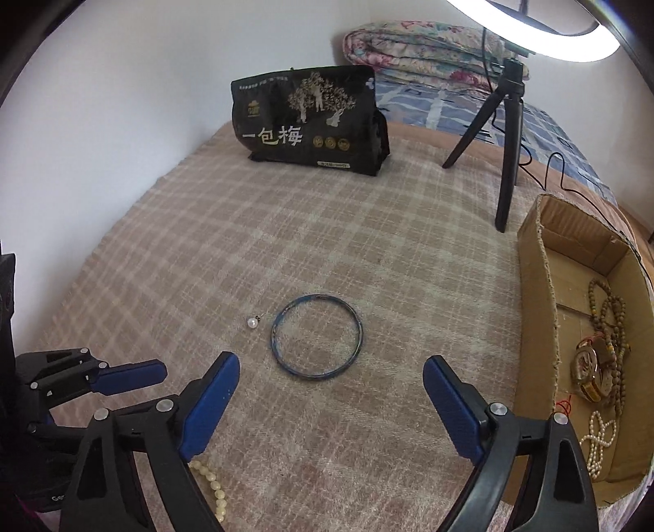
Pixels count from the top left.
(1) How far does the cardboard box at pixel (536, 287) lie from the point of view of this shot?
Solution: 143mm
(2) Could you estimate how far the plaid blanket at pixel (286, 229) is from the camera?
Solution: 260mm
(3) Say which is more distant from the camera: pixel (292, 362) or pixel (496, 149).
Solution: pixel (496, 149)
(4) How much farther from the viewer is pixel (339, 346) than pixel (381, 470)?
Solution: 54mm
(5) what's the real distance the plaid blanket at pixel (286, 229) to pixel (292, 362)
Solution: 143mm
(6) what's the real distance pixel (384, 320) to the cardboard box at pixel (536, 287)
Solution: 126mm
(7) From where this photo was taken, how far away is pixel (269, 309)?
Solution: 206mm
